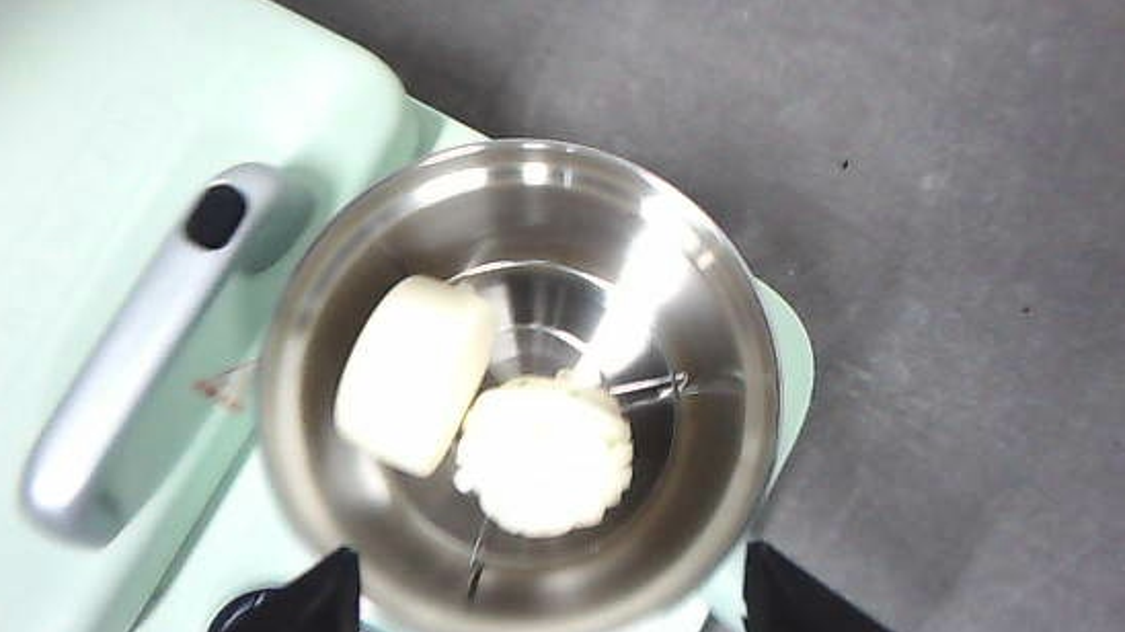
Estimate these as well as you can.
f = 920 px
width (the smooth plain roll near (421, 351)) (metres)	0.040
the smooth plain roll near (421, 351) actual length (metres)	0.060
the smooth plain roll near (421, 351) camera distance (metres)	0.287
